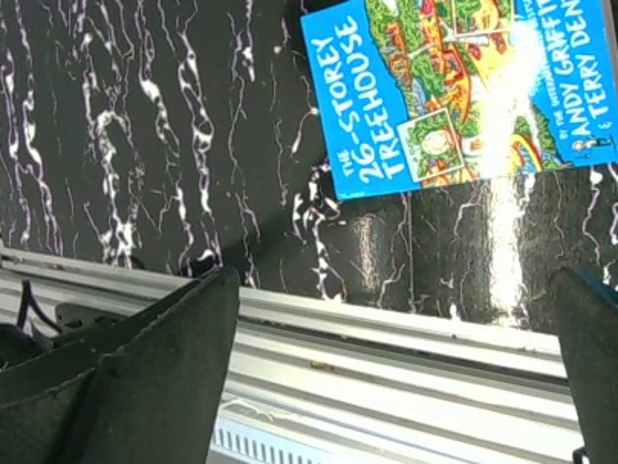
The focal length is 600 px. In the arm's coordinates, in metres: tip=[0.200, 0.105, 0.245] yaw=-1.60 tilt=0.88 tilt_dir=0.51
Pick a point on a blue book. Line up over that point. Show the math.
Blue book: at (464, 81)
Spot straight below the gripper: (611, 185)
Offset right in the picture ≈ -0.083 m
Offset up in the picture ≈ 0.061 m
Picture right, in the arm's axes = (cos(yaw), sin(yaw)) = (cos(-1.60), sin(-1.60)) = (-0.029, -1.000)
Picture up, in the arm's axes = (-sin(yaw), cos(yaw)) = (1.000, -0.029)
Move = offset right * picture right + offset up * picture up = -0.083 * (-0.029, -1.000) + 0.061 * (1.000, -0.029) = (0.063, 0.081) m
New position = tip + move = (0.200, 0.105) + (0.063, 0.081) = (0.263, 0.186) m
Distance to move = sqrt(0.063^2 + 0.081^2) = 0.103 m
Lined up before the move (within 0.02 m)? 0.103 >= 0.02, so no
